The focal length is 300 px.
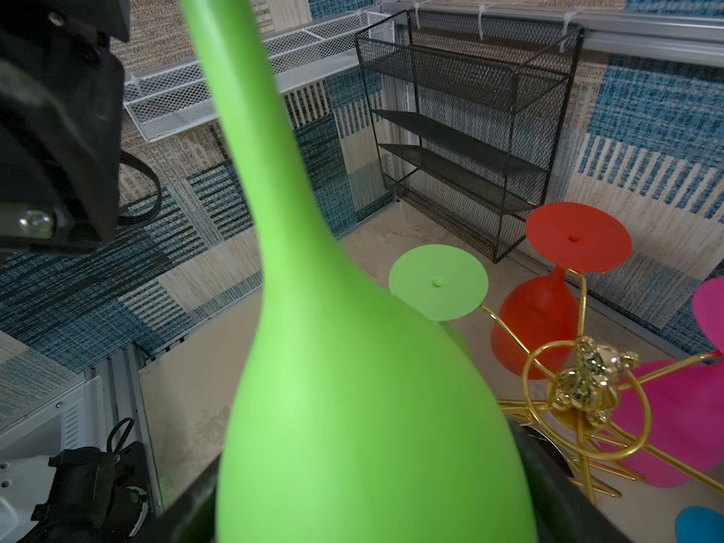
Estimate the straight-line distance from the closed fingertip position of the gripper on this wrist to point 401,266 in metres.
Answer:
0.17

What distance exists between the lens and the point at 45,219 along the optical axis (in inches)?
4.24

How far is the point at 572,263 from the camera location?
0.719 ft

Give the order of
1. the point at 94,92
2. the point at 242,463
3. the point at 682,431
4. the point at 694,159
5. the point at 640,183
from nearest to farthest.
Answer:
the point at 242,463
the point at 94,92
the point at 682,431
the point at 694,159
the point at 640,183

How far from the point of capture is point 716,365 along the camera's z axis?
0.632 feet

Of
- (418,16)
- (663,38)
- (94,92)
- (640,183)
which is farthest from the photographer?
(418,16)

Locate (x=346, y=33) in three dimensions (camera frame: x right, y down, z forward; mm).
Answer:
(-26, -417, 571)

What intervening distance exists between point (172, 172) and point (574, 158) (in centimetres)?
68.4

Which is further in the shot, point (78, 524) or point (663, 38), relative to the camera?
point (78, 524)

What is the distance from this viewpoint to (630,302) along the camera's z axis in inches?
19.79

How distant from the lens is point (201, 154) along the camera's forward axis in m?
0.57

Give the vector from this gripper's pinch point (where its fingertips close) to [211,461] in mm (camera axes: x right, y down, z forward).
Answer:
(-47, 1, -5)

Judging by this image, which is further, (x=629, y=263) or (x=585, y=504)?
(x=629, y=263)

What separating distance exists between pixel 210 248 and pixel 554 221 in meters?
0.64

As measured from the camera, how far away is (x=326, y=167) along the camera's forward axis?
0.73 m

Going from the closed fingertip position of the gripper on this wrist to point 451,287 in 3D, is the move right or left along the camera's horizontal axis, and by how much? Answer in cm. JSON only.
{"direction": "right", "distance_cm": 6.3}

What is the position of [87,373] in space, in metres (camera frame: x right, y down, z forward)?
(-0.539, 0.189, 0.644)

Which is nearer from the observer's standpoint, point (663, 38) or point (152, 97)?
point (663, 38)

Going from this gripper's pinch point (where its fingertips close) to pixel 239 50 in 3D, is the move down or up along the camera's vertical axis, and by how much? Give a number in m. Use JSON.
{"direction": "up", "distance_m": 0.083}

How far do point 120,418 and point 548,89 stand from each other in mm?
818

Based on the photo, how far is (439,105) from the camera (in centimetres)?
64.0

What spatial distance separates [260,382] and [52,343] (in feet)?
2.49

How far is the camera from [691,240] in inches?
15.40

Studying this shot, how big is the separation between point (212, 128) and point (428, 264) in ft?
1.66

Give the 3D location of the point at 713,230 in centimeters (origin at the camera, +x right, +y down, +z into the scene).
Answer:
(45.8, -5.0, 36.6)

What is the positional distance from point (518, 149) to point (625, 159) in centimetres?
16.2

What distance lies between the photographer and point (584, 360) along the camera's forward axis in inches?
6.11
